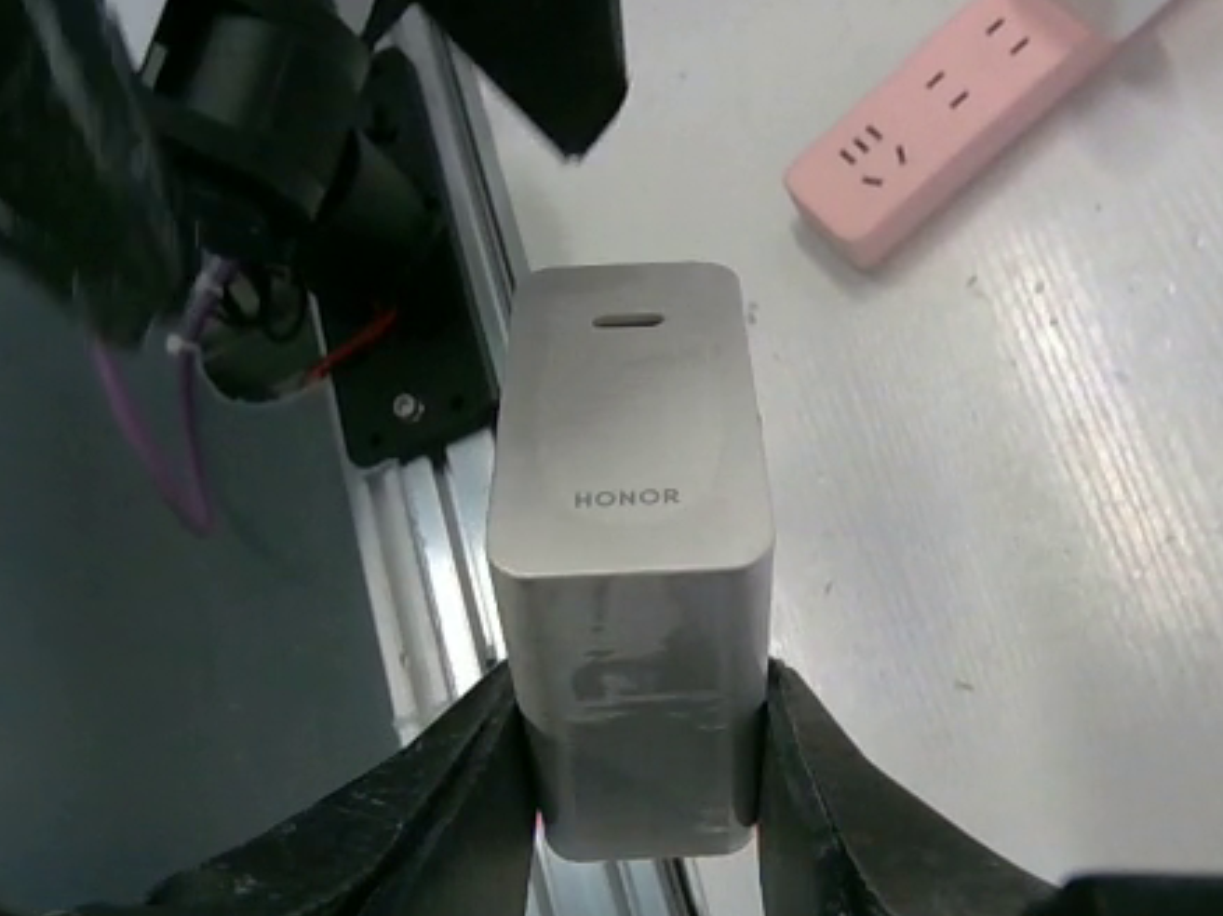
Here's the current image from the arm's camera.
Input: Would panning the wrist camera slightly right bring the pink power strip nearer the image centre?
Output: yes
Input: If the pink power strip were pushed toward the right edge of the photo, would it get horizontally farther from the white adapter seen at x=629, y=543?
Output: yes
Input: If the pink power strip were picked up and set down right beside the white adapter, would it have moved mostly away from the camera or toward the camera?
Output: toward the camera
